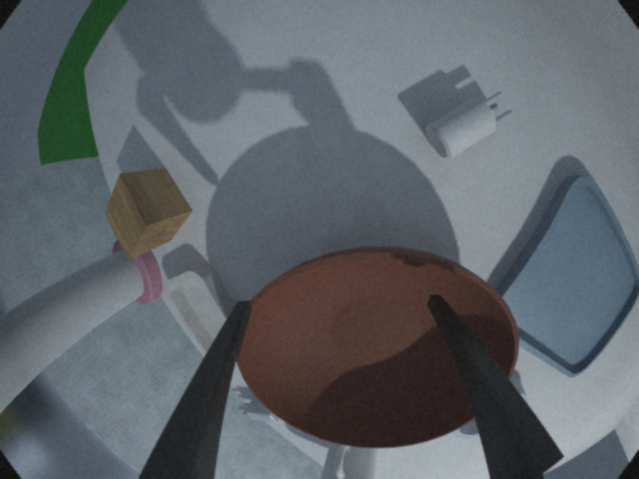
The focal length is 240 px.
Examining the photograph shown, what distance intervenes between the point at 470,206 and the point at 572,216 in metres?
0.10

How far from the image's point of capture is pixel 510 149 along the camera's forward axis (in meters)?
0.12

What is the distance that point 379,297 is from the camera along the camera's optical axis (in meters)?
0.17

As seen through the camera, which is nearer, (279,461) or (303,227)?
(303,227)

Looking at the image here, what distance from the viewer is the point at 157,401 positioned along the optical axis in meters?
0.35

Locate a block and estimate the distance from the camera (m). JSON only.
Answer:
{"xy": [146, 210], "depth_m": 0.147}

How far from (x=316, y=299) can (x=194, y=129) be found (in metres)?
0.17

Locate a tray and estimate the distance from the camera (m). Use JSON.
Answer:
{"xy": [198, 303], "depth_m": 0.221}

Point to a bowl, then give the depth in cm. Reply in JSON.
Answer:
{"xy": [369, 346], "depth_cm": 18.4}

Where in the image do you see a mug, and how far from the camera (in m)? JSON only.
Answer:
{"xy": [353, 462], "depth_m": 0.208}

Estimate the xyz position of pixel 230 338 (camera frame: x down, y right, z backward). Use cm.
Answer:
(4.4, -3.9, -9.3)

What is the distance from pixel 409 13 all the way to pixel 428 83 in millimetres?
60

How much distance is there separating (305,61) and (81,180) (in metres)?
0.63

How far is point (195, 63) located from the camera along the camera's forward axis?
14.9cm

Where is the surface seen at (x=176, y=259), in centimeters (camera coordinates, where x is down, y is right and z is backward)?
(2.1, -14.9, -21.5)

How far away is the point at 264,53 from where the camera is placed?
0.448 feet

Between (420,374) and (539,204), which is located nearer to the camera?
(539,204)

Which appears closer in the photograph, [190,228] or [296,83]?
[296,83]

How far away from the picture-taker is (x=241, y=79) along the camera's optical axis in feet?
0.48

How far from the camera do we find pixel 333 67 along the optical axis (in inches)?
5.15

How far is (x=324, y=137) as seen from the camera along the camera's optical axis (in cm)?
14.8

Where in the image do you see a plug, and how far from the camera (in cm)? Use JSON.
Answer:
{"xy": [463, 126], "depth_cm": 10.1}
